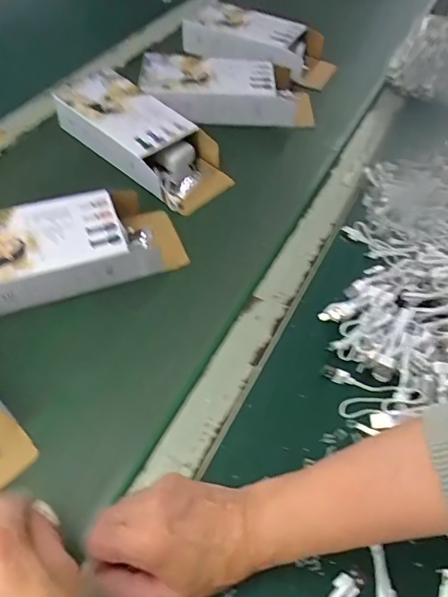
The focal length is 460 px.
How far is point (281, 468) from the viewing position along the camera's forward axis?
0.382 metres

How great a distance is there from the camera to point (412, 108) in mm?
726

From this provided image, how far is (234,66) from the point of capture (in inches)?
26.32

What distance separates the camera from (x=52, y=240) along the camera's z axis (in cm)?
46.0

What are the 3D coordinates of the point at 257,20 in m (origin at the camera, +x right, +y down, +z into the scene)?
(0.056, -0.460, 0.765)

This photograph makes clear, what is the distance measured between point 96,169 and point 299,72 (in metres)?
0.367

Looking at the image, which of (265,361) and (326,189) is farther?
(326,189)

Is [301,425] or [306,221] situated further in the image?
[306,221]

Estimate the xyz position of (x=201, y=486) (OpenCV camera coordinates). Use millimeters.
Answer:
(-16, 138, 338)

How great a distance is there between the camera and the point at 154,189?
57.2cm

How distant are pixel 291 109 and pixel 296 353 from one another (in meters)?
0.395

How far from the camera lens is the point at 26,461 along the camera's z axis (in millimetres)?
382

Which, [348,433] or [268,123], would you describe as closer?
[348,433]

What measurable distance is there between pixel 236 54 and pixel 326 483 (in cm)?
70.2

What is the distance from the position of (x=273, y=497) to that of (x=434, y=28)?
0.688 m

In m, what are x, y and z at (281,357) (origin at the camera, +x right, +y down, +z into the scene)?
(0.055, 0.057, 0.443)

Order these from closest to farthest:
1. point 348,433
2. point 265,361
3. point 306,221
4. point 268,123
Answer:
point 348,433 → point 265,361 → point 306,221 → point 268,123

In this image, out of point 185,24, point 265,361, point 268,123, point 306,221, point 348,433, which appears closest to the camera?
point 348,433

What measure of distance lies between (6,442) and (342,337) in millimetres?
314

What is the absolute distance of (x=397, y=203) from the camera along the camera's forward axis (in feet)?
1.773

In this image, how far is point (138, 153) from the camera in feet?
1.801

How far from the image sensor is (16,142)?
0.629m

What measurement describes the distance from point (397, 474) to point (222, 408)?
17.5cm
